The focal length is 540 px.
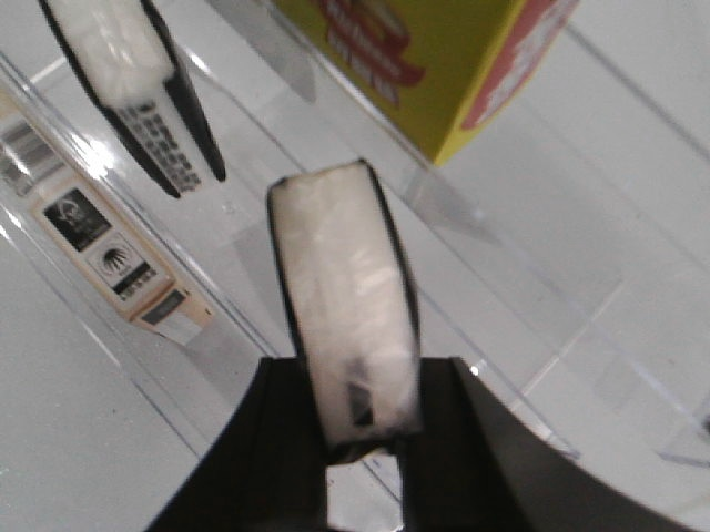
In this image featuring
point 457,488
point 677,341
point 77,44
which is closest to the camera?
point 457,488

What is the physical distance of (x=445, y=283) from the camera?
30.4 centimetres

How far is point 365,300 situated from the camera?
0.088m

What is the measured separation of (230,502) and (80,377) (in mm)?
235

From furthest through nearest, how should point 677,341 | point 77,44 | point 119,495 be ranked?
1. point 677,341
2. point 119,495
3. point 77,44

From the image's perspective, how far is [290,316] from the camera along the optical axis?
3.52 inches

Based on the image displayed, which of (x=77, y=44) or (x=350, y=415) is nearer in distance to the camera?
(x=350, y=415)

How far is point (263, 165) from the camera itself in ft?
1.014

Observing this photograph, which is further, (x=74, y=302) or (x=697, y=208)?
(x=697, y=208)

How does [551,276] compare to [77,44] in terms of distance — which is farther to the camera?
[551,276]

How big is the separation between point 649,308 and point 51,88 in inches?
13.83

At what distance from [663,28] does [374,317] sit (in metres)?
0.373

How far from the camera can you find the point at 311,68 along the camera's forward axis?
0.157 meters

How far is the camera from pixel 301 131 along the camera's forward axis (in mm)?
318

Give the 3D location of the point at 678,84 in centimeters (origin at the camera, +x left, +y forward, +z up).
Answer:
(-20.7, 34.9, 10.7)

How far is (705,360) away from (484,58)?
281mm

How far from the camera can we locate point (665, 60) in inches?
13.91

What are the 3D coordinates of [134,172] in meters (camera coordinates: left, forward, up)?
(0.117, 0.297, 0.044)

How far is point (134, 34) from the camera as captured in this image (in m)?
0.158

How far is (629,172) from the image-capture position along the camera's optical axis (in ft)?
1.087

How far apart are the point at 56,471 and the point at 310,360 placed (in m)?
0.239

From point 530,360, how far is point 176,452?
0.621 feet

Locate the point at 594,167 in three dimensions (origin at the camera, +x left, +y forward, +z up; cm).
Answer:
(-14.6, 33.0, 5.1)
